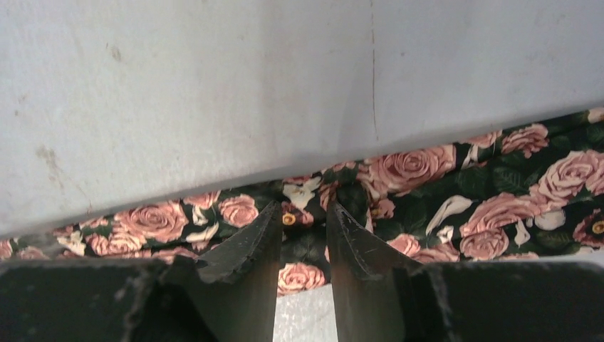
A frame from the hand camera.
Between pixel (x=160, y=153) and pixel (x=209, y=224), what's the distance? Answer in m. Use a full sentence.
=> Measured point to point, pixel (x=160, y=153) and pixel (x=209, y=224) are 0.043 m apart.
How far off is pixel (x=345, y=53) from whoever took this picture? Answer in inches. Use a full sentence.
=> The camera is separated from pixel (x=345, y=53) by 4.9 in.
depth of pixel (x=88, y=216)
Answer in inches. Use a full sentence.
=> In this image, the depth of pixel (x=88, y=216) is roughly 6.7 in.
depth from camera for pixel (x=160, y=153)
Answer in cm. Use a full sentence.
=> Measured from the camera, pixel (x=160, y=153) is 15.0 cm away.
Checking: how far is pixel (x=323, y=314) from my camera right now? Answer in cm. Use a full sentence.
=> Pixel (x=323, y=314) sits 18.5 cm from the camera.
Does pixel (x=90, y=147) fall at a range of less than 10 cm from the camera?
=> Nope.
